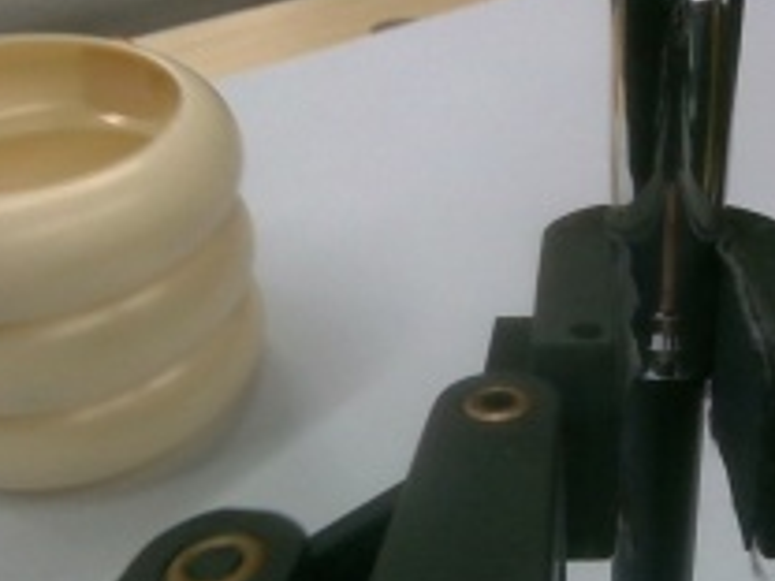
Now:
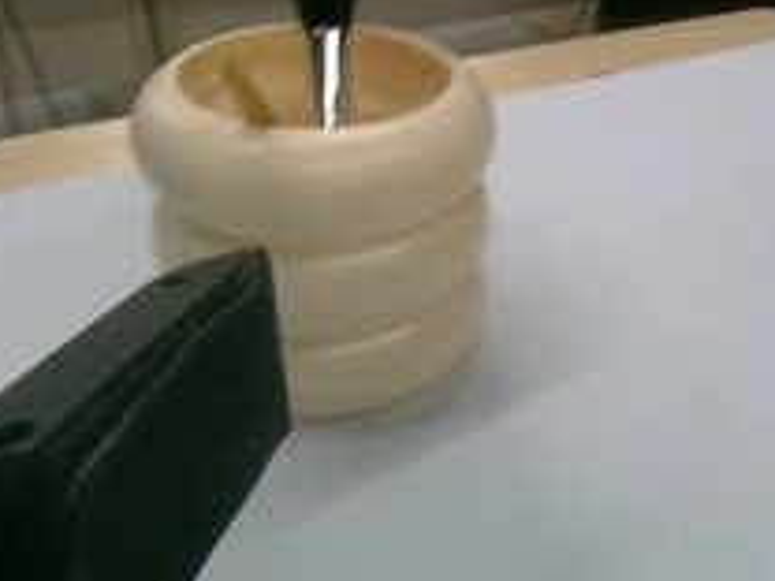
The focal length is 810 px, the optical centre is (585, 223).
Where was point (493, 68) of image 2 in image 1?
[266, 25]
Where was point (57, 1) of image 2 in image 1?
out of view
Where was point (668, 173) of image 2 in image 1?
[460, 139]
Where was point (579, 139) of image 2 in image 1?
[363, 108]
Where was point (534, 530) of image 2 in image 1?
hidden
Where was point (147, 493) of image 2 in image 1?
on the gripper
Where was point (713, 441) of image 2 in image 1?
hidden
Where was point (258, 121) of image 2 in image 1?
out of view
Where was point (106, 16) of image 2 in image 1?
out of view
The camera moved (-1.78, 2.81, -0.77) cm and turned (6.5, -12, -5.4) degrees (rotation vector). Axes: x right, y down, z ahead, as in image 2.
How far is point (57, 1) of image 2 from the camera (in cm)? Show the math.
In image 1: out of view, so can't triangulate
Estimated depth ≈ 123.2 cm
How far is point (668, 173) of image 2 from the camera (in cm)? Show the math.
In image 1: (460, 139)
Lens distortion: small
With the camera's turn undone = (460, 139) rotated by (-6.5, 12, 5.4) degrees = (635, 228)
Shift in y = 228 - 173 = 55 px
Pixels from centre = 228 - 223 = 5 px
Depth = (focal length × move down - pixels from centre × move ahead) / shift = (810 × 2.81 - 5 × (-0.77)) / 55 = (2276.1 - (-3.85)) / 55 = 2279.95 / 55 = 41.5 cm
